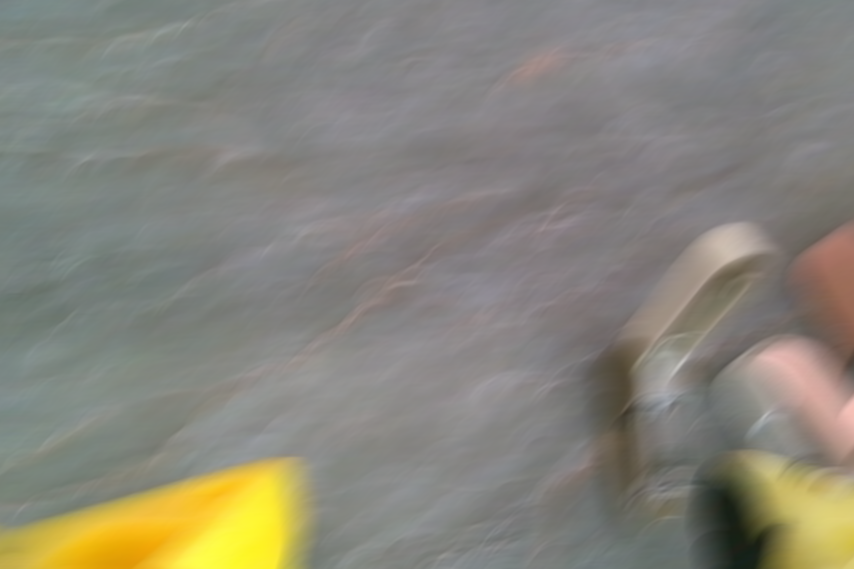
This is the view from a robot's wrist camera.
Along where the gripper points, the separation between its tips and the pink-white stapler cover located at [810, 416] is thirteen centimetres.
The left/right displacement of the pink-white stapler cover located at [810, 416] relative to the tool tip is thirteen centimetres right.
